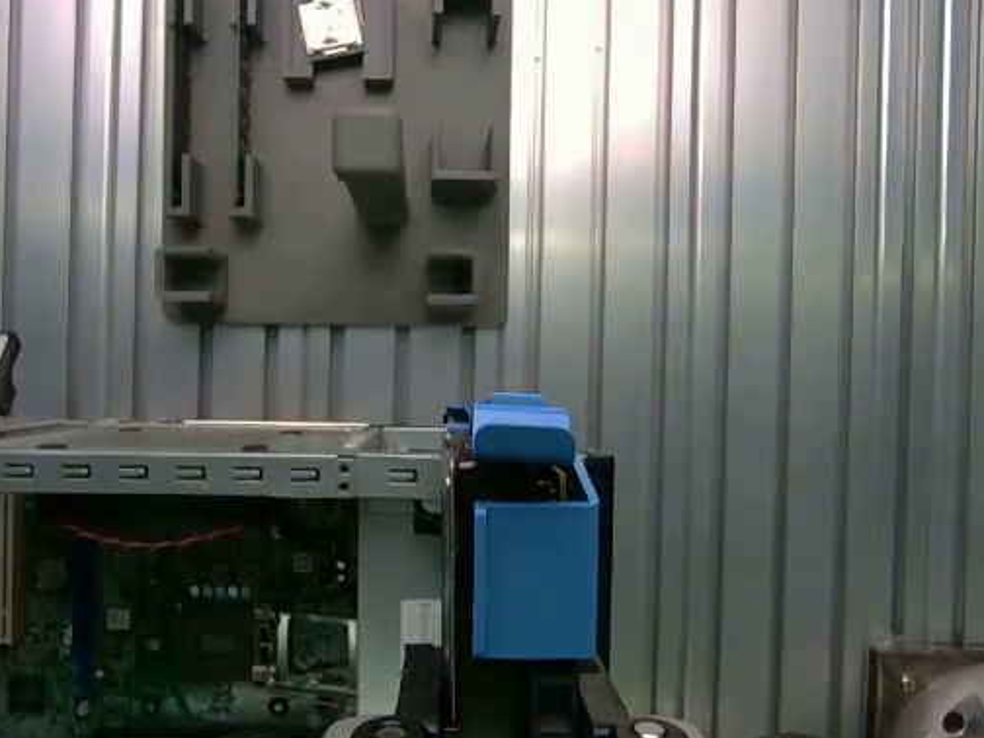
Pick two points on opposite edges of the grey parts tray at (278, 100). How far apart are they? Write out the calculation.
Real span ~ 20.0 cm
Edges: (167, 137), (508, 143)
Span in the image = sqrt((508 - 167)**2 + (143 - 137)**2) = 341 px
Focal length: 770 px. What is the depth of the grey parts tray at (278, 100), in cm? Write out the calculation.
Distance = focal length * real span / span in the image = 770 * 20.0 / 341 = 45.2 cm
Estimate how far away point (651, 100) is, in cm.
48.2
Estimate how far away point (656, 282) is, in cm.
48.3
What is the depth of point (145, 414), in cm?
46.9
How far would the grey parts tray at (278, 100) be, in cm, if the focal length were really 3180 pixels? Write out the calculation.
Distance = focal length * real span / span in the image = 3180 * 20.0 / 341 = 186.5 cm
